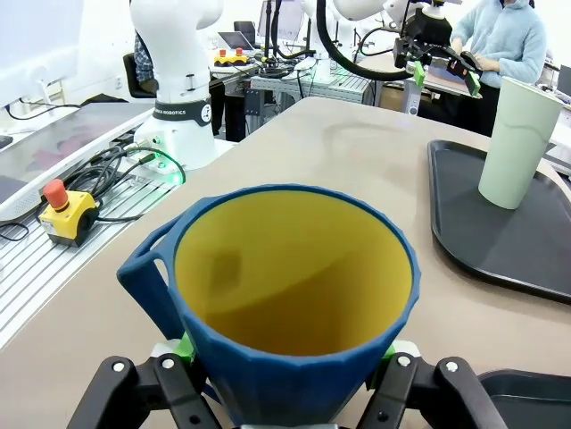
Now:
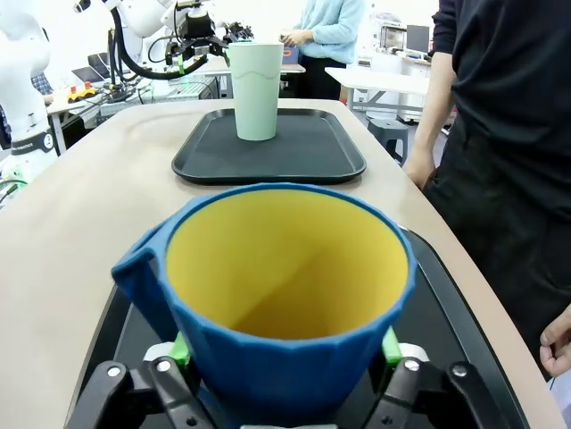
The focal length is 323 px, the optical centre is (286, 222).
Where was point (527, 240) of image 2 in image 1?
out of view
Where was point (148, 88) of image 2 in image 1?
[308, 72]
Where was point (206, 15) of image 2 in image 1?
[444, 19]
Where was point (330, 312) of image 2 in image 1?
out of view
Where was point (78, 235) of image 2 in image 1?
hidden
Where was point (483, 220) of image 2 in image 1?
out of view
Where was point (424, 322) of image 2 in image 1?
out of view
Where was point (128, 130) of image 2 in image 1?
[326, 132]
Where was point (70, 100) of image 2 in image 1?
[217, 63]
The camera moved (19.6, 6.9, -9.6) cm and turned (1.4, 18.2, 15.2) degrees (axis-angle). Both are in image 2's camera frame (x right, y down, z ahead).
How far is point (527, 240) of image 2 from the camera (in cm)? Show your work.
Match in image 1: out of view, so can't triangulate
Depth: about 29.4 cm
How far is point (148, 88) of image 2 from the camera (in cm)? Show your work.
Match in image 1: (308, 72)
Lens distortion: too large to triangulate
Depth: about 154.3 cm
